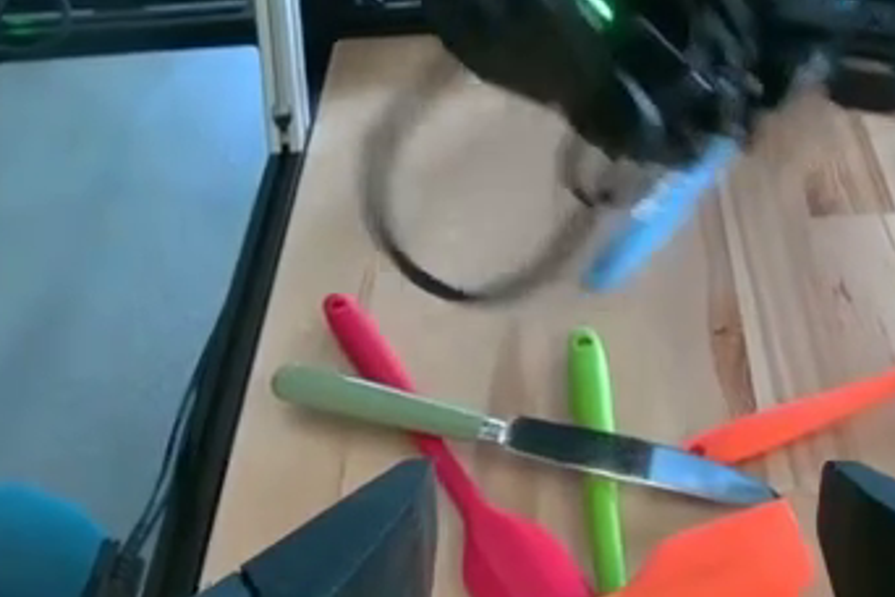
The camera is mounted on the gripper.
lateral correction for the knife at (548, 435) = Left
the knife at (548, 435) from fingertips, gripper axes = 1.7 cm to the left / 10.2 cm down / 21.9 cm forward
